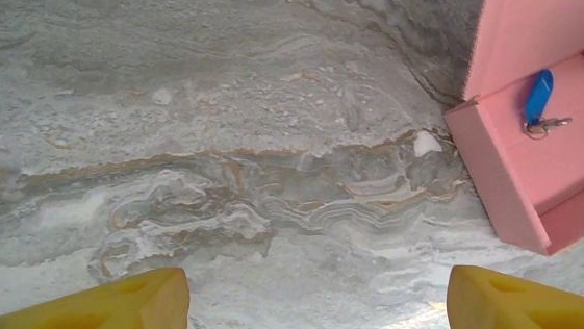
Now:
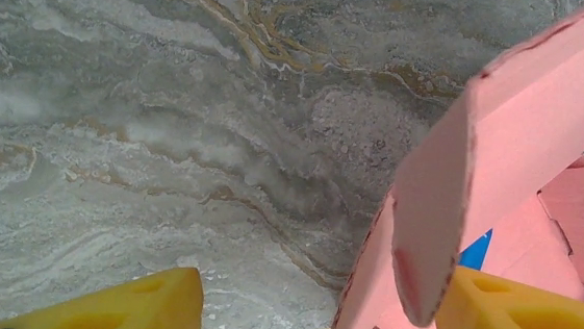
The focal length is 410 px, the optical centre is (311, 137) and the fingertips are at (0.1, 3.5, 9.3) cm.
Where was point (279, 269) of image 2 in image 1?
[406, 81]
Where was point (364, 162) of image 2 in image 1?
[464, 25]
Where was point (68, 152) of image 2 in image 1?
out of view
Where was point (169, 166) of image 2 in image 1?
[343, 4]
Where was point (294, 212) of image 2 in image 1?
[417, 48]
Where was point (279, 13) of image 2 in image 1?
out of view
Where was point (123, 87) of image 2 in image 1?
out of view
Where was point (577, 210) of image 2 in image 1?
out of view
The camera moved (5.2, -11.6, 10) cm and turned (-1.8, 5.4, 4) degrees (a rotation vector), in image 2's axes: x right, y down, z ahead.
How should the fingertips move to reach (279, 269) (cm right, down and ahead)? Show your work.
In image 1: (406, 81)
Lens distortion: small
With the camera's turn undone = (406, 81) rotated by (1.8, -5.4, -4) degrees = (362, 64)
Parallax in y = 64 - 269 = -205 px
Pixels from centre = 64 - 137 = -73 px
Depth = (focal length * move down - pixels from centre * move ahead) / parallax = (410 * (-11.6) - (-73) * 10) / (-205) = (-4756 - (-730)) / (-205) = -4026 / (-205) = 19.6 cm
Right of the camera = (x - centre x) * depth / focal length = (279 - 311) * 19.6 / 410 = -1.5 cm
Down from the camera = (y - centre y) * depth / focal length = (269 - 137) * 19.6 / 410 = 6.3 cm
Offset = (right, down, depth) - fingertips = (-1.5, 6.3, 19.6) - (0.1, 3.5, 9.3) = (-1.6, 2.8, 10.3) cm
Between the fingers? no
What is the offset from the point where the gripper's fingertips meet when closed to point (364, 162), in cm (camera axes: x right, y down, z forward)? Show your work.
In image 1: (464, 25)
Lens distortion: small
With the camera's turn undone = (464, 25) rotated by (1.8, -5.4, -4) degrees = (414, 6)
Parallax in y = 6 - 162 = -156 px
Pixels from centre = 6 - 137 = -131 px
Depth = (focal length * move down - pixels from centre * move ahead) / parallax = (410 * (-11.6) - (-131) * 10) / (-156) = (-4756 - (-1310)) / (-156) = -3446 / (-156) = 22.1 cm
Right of the camera = (x - centre x) * depth / focal length = (364 - 311) * 22.1 / 410 = 2.9 cm
Down from the camera = (y - centre y) * depth / focal length = (162 - 137) * 22.1 / 410 = 1.3 cm
Offset = (right, down, depth) - fingertips = (2.9, 1.3, 22.1) - (0.1, 3.5, 9.3) = (2.8, -2.2, 12.8) cm
Between the fingers? no
